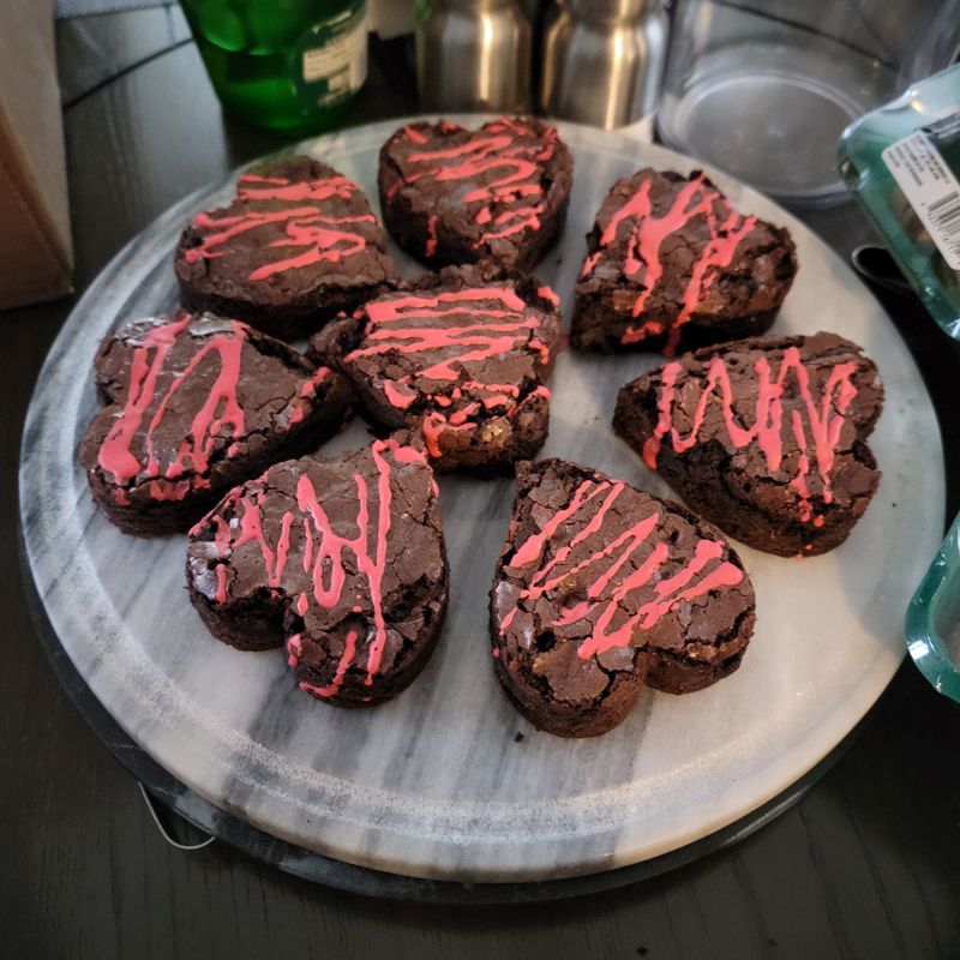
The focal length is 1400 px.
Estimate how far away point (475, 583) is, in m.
0.451
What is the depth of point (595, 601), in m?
0.420
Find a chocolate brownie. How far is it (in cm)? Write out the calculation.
Location: (610, 599)
Edge pixels: (502, 556), (742, 654)
Size in the image = √((742 − 502)² + (654 − 556)²) = 259 px
Actual size ≈ 7.8 cm
Distance = focal length × actual size / size in the image = 1400 × 7.8 / 259 = 42.2 cm
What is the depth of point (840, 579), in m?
0.449
